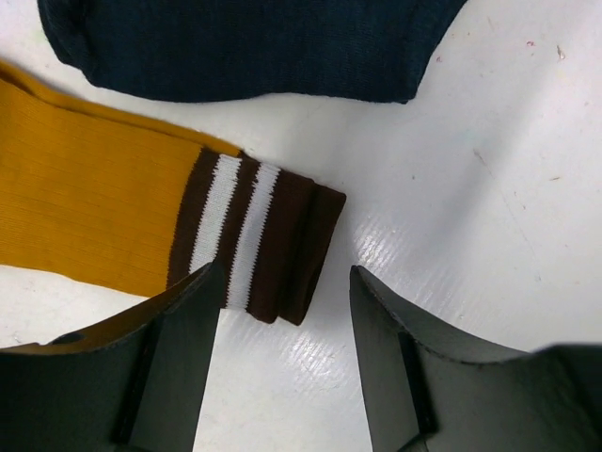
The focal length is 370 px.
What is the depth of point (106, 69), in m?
0.161
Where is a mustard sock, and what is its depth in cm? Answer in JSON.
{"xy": [116, 201], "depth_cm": 17.7}
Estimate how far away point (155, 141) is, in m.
0.173
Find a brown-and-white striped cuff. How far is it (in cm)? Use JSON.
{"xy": [251, 216], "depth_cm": 17.8}
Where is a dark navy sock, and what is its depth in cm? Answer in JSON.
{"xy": [179, 51], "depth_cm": 16.3}
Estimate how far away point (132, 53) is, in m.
0.161
